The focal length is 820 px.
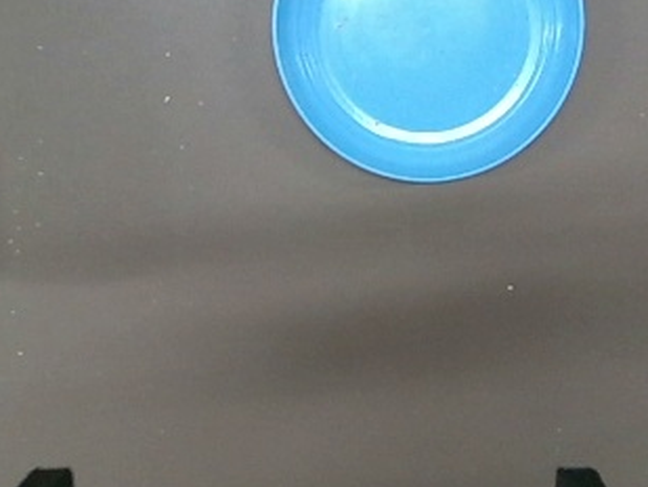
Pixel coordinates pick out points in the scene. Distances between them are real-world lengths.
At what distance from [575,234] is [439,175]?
0.356ft

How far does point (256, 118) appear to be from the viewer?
0.550 m

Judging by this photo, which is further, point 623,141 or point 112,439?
point 112,439

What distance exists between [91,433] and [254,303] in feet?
0.520

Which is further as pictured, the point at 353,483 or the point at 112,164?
the point at 353,483

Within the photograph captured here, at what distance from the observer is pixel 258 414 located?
0.606m

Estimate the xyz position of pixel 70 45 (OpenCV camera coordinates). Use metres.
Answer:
(-0.170, -0.133, 0.544)

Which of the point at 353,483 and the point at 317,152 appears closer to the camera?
the point at 317,152

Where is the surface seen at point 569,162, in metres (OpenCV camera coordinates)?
(0.168, -0.055, 0.546)

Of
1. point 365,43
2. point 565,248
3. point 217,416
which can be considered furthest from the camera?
point 217,416

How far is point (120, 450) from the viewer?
24.37 inches

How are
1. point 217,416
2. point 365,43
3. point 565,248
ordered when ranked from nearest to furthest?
1. point 365,43
2. point 565,248
3. point 217,416

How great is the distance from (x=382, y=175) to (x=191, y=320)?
174 millimetres

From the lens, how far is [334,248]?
0.571 m

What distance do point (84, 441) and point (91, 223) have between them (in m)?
0.165

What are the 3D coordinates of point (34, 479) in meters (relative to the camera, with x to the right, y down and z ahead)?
(-0.051, 0.042, 0.151)

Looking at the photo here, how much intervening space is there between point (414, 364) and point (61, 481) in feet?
1.480

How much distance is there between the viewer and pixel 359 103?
0.535 metres

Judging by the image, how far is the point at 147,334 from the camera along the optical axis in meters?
0.594

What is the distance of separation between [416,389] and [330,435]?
2.84 inches

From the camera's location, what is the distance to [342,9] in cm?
51.9

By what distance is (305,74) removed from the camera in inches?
20.67

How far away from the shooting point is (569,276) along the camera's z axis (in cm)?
56.6
